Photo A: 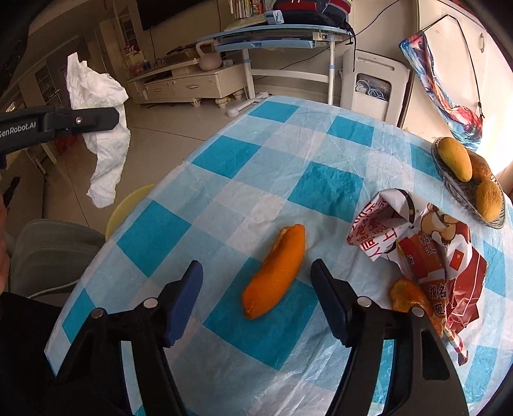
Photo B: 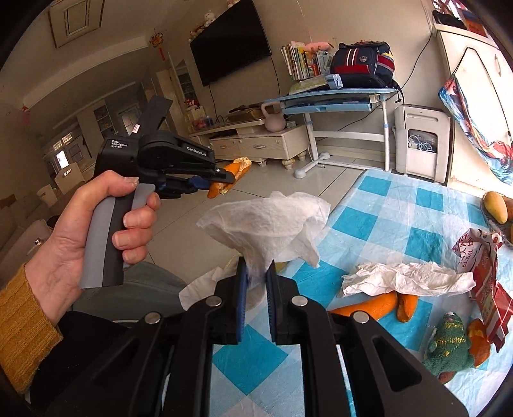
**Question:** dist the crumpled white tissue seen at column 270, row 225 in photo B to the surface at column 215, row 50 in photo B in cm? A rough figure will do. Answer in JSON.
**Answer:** {"answer_cm": 239}

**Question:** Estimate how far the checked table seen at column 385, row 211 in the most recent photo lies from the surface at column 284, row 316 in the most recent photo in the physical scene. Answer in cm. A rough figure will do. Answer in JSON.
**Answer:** {"answer_cm": 27}

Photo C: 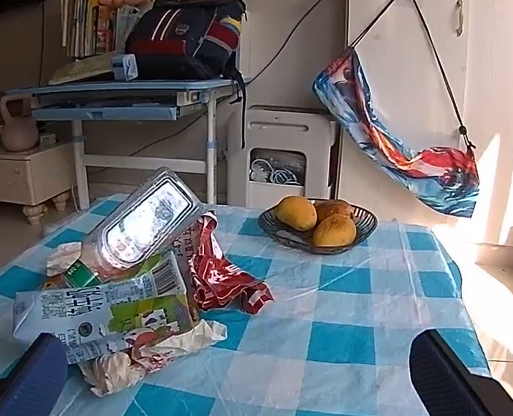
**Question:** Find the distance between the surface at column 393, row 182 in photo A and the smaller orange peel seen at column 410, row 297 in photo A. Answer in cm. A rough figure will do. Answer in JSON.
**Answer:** {"answer_cm": 11}

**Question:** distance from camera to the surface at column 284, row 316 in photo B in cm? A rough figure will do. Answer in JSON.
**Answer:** {"answer_cm": 7}

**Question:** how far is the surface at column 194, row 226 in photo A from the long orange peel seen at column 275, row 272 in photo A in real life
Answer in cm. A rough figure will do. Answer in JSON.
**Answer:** {"answer_cm": 8}

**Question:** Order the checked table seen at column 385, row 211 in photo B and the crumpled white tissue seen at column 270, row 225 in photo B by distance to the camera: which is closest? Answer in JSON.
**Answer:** {"answer": "crumpled white tissue"}

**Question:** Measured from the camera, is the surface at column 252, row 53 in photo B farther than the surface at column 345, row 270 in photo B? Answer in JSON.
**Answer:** {"answer": true}

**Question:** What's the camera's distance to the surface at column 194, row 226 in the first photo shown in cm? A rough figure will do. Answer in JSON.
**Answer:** {"answer_cm": 15}

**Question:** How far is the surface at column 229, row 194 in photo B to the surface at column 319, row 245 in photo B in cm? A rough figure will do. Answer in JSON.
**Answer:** {"answer_cm": 129}

